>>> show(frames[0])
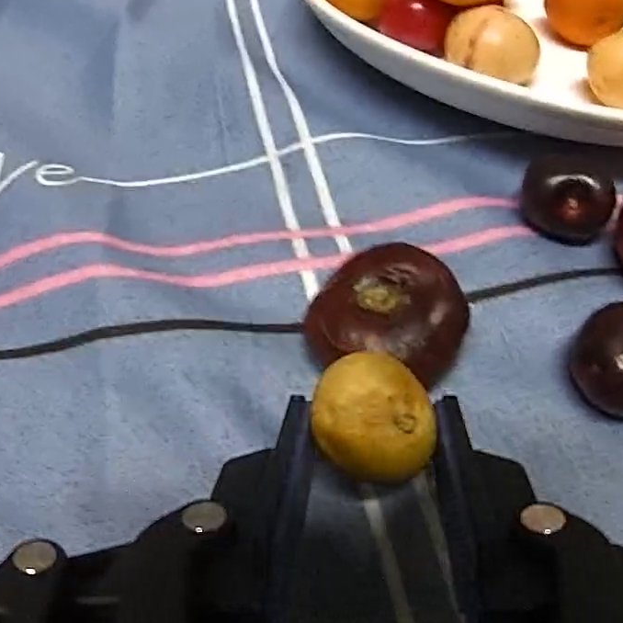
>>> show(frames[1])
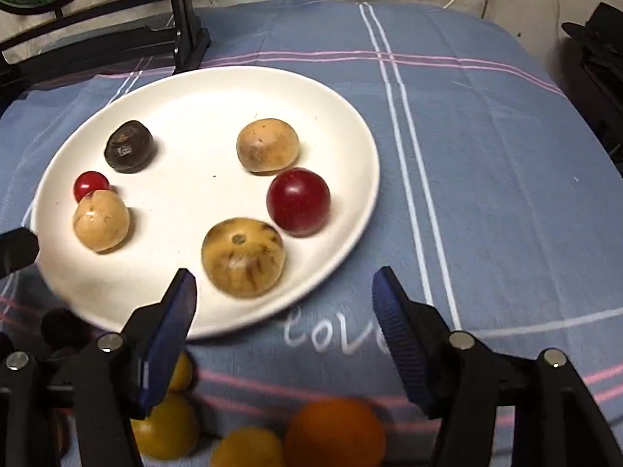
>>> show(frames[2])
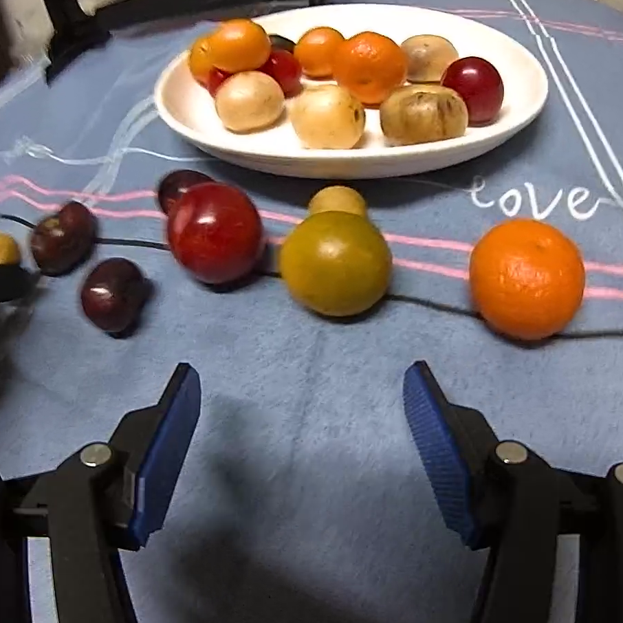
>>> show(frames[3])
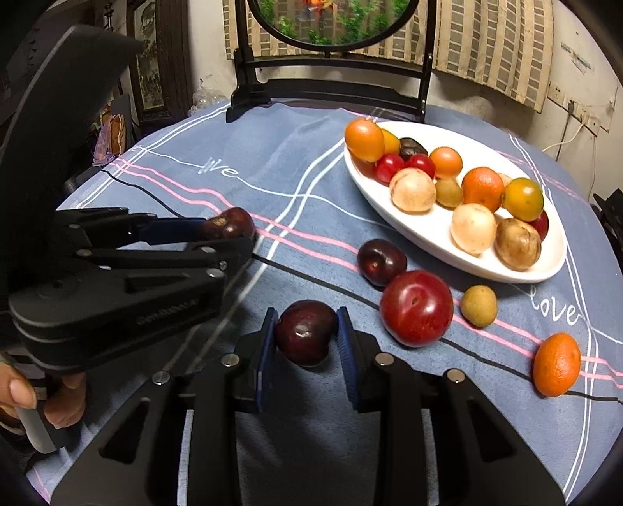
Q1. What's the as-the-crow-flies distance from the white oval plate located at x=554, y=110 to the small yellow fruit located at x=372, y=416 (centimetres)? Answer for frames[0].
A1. 12.2 centimetres.

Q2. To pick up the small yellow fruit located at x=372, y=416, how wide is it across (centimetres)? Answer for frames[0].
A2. 2.5 centimetres.

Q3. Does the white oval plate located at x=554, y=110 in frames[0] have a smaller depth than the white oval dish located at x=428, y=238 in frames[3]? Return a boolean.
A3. False

